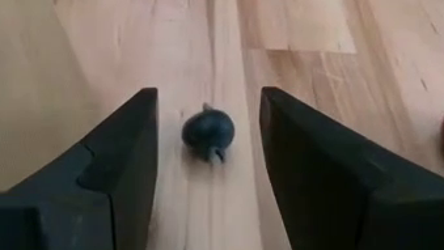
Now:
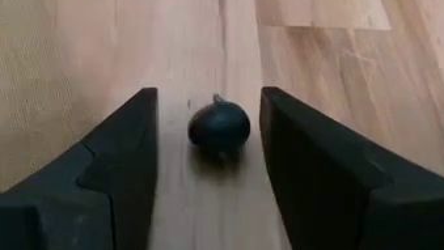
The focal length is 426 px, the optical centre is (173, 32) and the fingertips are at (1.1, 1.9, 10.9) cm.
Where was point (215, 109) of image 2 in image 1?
[205, 115]
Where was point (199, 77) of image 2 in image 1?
[191, 90]
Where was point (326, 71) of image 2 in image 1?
[300, 86]
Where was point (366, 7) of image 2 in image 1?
[335, 34]
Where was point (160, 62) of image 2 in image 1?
[156, 78]
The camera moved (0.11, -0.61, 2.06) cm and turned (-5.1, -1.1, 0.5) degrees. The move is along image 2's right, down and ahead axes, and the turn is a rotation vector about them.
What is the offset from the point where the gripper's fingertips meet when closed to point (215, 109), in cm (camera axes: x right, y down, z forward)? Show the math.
In image 1: (205, 115)
Lens distortion: small
Without the rotation = (205, 115) rotated by (5.1, 1.1, -0.5) degrees = (213, 76)
Parallax in y = 76 - 109 = -33 px
Pixels from centre = 76 - 32 = 44 px
Depth = (focal length · move down - pixels from centre · move ahead) / parallax = (426 · (-0.61) - 44 · 2.06) / (-33) = (-259.86 - 90.64) / (-33) = -350.5 / (-33) = 10.6 cm
Right of the camera = (x - centre x) · depth / focal length = (215 - 173) · 10.6 / 426 = 1.0 cm
Down from the camera = (y - centre y) · depth / focal length = (109 - 32) · 10.6 / 426 = 1.9 cm
From the fingertips = (right, down, depth) - fingertips = (1.0, 1.9, 10.6) - (1.1, 1.9, 10.9) = (-0.1, 0.0, -0.3) cm
Between the fingers? yes
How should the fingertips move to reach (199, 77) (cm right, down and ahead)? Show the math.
In image 1: (191, 90)
Lens distortion: small
Without the rotation = (191, 90) rotated by (5.1, 1.1, -0.5) degrees = (199, 52)
Parallax in y = 52 - 77 = -25 px
Pixels from centre = 52 - 32 = 20 px
Depth = (focal length · move down - pixels from centre · move ahead) / parallax = (426 · (-0.61) - 20 · 2.06) / (-25) = (-259.86 - 41.2) / (-25) = -301.06 / (-25) = 12.0 cm
Right of the camera = (x - centre x) · depth / focal length = (199 - 173) · 12.0 / 426 = 0.7 cm
Down from the camera = (y - centre y) · depth / focal length = (77 - 32) · 12.0 / 426 = 1.3 cm
From the fingertips = (right, down, depth) - fingertips = (0.7, 1.3, 12.0) - (1.1, 1.9, 10.9) = (-0.4, -0.6, 1.1) cm
Between the fingers? maybe
